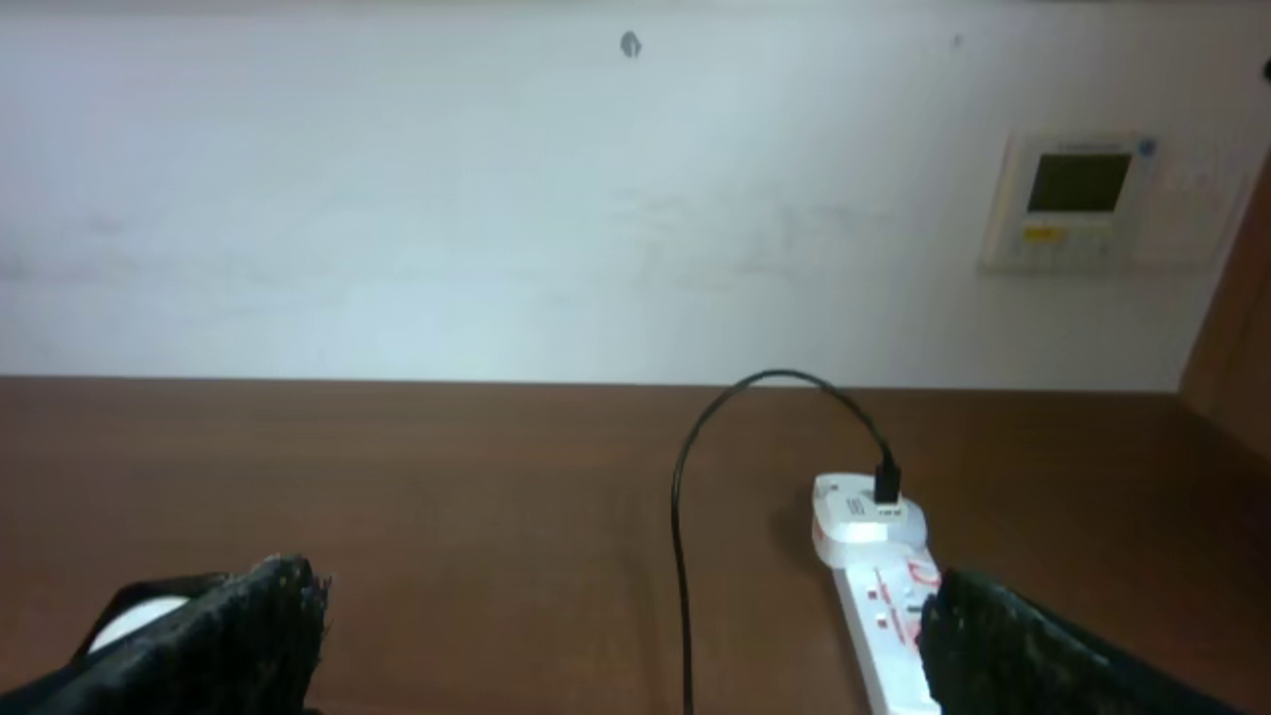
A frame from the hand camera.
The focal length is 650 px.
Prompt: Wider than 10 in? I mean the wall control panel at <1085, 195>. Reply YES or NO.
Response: NO

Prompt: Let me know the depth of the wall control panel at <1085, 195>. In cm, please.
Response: 59.3 cm or so.

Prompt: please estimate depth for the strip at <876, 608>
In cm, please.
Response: I'd estimate 39.4 cm.

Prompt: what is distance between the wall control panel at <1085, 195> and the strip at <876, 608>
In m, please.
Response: I'd say 0.454 m.

